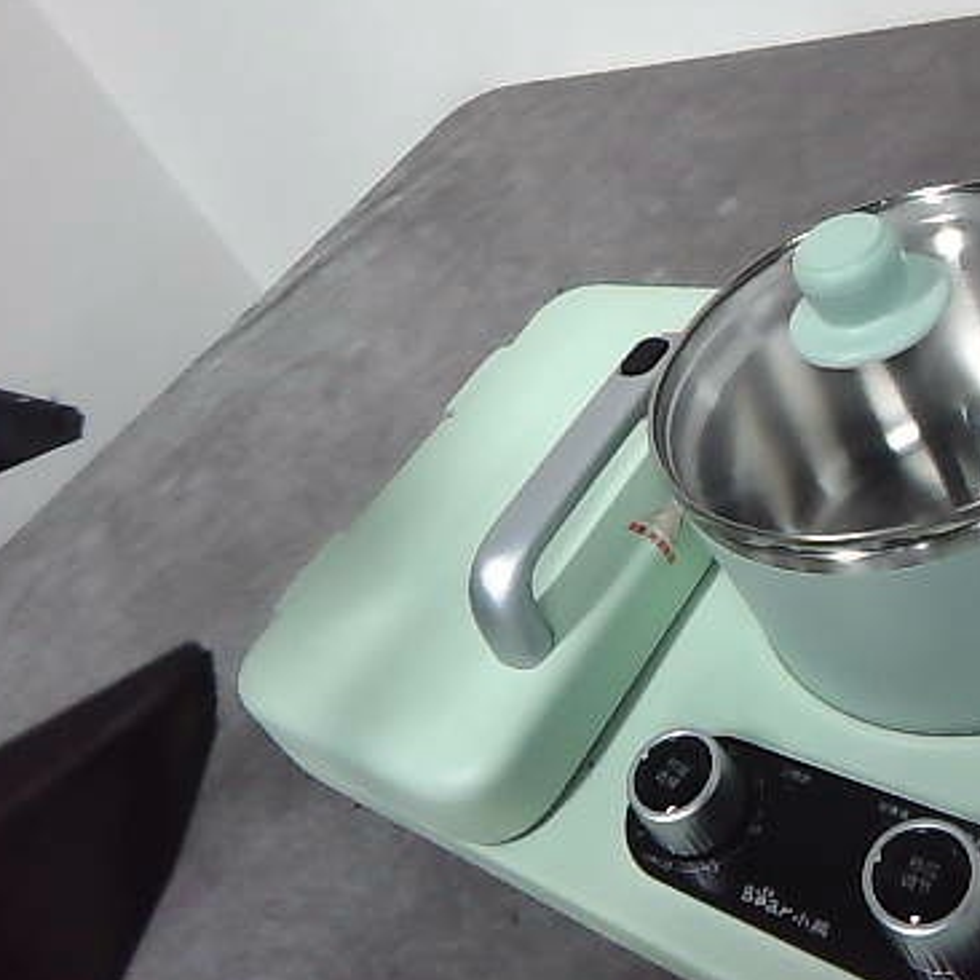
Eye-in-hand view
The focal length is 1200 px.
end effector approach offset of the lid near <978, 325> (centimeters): 22.4
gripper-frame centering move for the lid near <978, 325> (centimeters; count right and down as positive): (+9.9, +3.5)
